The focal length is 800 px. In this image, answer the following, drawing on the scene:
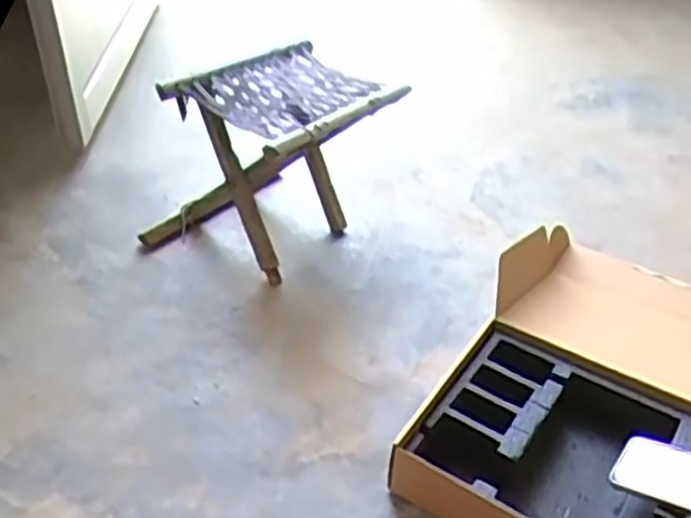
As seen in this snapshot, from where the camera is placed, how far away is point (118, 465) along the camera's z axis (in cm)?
98.6

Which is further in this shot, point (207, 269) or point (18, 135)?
point (18, 135)

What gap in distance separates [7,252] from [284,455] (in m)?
0.626

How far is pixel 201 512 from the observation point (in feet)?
3.076

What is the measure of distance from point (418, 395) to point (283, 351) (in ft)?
0.676

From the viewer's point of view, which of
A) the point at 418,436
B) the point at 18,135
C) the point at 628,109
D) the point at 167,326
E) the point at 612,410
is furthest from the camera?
the point at 628,109

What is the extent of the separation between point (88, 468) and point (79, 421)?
3.14 inches

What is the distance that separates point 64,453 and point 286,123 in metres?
0.554

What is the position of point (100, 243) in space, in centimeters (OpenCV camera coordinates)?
(-40.5, -2.5, 133.6)

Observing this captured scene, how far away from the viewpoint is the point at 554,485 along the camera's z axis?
3.113ft

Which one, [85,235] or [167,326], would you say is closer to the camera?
[167,326]

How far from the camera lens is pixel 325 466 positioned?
39.00 inches

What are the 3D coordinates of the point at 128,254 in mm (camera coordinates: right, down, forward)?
(-358, -8, 1335)

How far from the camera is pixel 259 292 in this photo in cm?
126.1

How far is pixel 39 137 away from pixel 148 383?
753 mm

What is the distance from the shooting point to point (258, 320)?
3.923 ft

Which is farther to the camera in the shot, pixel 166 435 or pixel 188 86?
pixel 188 86

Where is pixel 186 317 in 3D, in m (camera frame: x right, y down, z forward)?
(-0.239, 0.089, 1.212)

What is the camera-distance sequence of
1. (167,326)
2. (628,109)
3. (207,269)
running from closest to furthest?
1. (167,326)
2. (207,269)
3. (628,109)

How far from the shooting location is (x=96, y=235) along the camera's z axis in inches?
53.06

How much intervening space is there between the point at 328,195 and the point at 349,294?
23.7cm

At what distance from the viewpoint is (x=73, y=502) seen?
36.61 inches

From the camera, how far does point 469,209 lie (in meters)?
1.485
